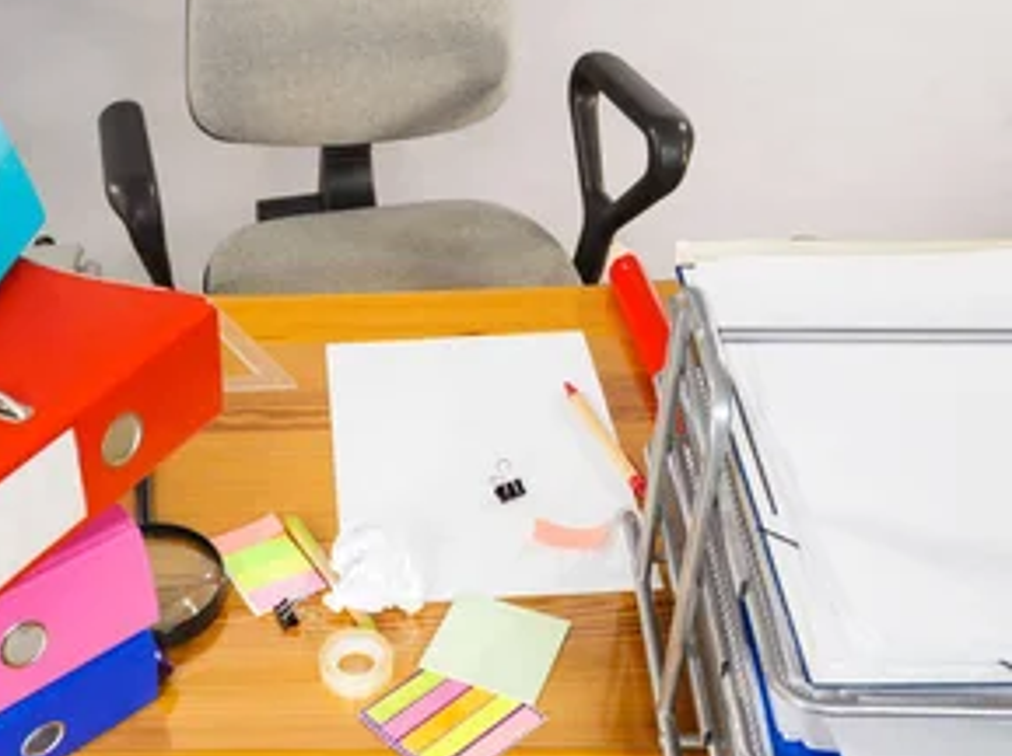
(1) Which one's further back, the sticky note near (x=449, y=726) or the office chair? Tell me briefly.
Solution: It's the office chair.
(2) How far is it from the magnifying glass near (x=180, y=575) over to the office chair near (x=365, y=22)? Tell me briefly.
Solution: The distance is about 94.8 centimetres.
(3) How long is the green sticky note near (x=498, y=649) at its longest point? Tell me briefly.
Solution: Around 8.2 centimetres, longest side.
(4) what is distance of the magnifying glass to the camera
Tell me briefly.
Solution: The camera is 106.7 centimetres from the magnifying glass.
